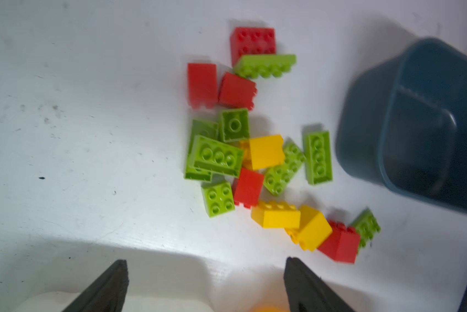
measured fingertip distance to the yellow lego at [273, 215]: 5.6 in
